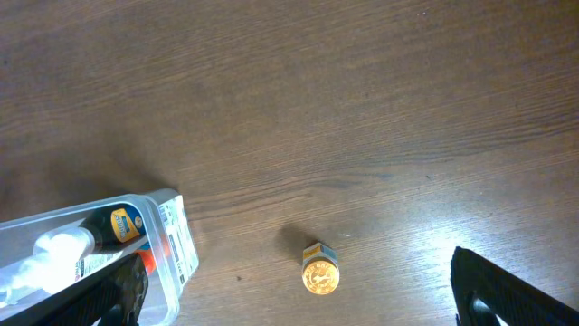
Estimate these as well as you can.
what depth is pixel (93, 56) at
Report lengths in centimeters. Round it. 36
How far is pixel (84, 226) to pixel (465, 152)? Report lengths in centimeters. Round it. 41
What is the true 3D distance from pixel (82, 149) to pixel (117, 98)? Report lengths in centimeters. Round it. 8
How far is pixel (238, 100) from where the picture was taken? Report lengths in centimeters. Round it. 35
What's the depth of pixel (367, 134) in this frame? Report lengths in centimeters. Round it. 35
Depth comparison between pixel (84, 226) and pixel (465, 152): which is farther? pixel (465, 152)
